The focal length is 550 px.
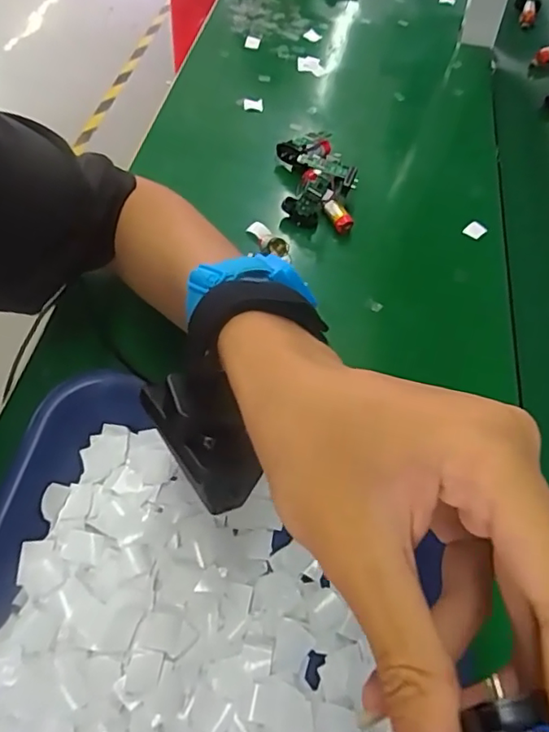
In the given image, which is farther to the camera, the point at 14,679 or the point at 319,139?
the point at 319,139

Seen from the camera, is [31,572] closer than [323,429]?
No

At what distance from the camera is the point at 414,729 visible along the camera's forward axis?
0.439ft

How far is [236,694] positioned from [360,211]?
14.85 inches

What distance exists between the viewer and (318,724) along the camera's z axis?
29.2 cm

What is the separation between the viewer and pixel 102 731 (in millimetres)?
285

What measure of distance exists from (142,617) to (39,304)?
0.698 feet

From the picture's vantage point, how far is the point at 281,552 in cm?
32.8

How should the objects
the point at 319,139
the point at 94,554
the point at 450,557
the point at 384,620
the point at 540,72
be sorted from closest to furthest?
the point at 384,620
the point at 450,557
the point at 94,554
the point at 319,139
the point at 540,72

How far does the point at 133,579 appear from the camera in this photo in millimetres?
315

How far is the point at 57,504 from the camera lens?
330 millimetres

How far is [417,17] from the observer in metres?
0.642

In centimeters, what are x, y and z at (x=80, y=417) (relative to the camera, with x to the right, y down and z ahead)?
(-11.6, 2.8, 35.0)

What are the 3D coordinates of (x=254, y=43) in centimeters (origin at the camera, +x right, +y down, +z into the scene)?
(-2.3, -37.1, 59.3)

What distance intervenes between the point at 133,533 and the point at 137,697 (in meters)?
0.075

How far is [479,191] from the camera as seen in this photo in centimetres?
48.7

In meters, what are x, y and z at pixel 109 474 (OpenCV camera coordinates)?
(-0.095, 0.061, 0.344)

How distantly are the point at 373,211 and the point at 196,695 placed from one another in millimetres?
385

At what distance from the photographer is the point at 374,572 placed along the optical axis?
0.152 meters

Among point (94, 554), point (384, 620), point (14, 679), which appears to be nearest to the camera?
point (384, 620)

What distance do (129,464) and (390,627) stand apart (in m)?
0.232

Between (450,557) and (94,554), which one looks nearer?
(450,557)

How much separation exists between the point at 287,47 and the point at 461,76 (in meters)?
0.204
